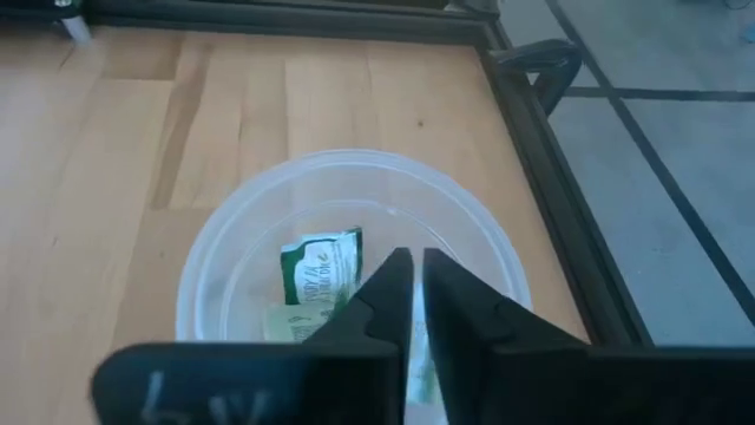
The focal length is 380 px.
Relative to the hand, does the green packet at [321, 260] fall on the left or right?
Going by the photo, left.
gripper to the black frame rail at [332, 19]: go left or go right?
Left, that's it.
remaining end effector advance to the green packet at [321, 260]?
2.3 inches forward.
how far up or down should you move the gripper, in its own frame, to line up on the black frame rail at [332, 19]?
You need 3.7 inches up.
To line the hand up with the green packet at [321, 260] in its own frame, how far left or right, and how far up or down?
Move the gripper 1.4 inches left and 1.0 inches down.
